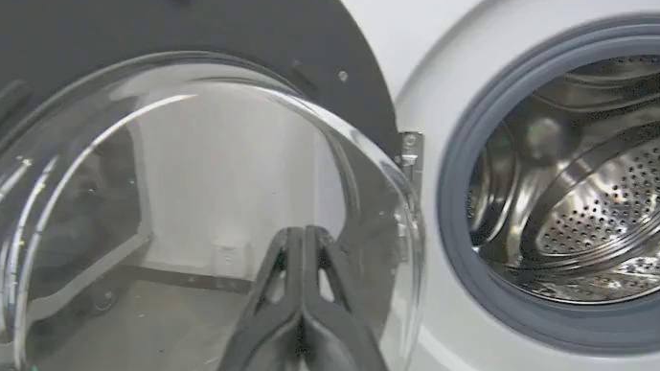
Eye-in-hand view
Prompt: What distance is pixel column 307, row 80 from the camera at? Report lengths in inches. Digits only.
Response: 12.4

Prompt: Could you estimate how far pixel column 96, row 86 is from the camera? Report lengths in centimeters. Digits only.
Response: 20.3

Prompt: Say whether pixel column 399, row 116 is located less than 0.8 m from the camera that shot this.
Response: yep

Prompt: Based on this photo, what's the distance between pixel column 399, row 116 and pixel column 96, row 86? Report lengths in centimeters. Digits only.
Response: 32.6

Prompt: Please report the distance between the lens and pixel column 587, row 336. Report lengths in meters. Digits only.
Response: 0.501

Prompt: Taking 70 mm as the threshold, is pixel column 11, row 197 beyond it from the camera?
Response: yep

